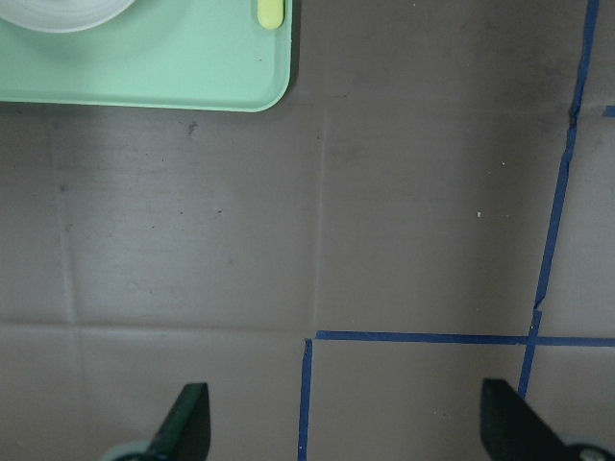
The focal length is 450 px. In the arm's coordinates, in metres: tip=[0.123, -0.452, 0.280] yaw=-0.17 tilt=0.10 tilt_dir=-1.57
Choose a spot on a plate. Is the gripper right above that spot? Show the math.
Plate: at (36, 14)
Spot straight below the gripper: (318, 233)
Error right in the picture ≈ -0.239 m
Error up in the picture ≈ 0.203 m
Picture right, in the arm's axes = (cos(yaw), sin(yaw)) = (cos(-0.17), sin(-0.17)) = (0.986, -0.169)
Picture up, in the arm's axes = (-sin(yaw), cos(yaw)) = (0.169, 0.986)
Move = error right · picture right + error up · picture up = -0.239 · (0.986, -0.169) + 0.203 · (0.169, 0.986) = (-0.201, 0.241) m
Goal = tip + move = (0.123, -0.452) + (-0.201, 0.241) = (-0.078, -0.211) m
Length of the move = √((-0.201)² + 0.241²) = 0.314 m
Lined up (within 0.02 m)? 0.314 ≥ 0.02, so no
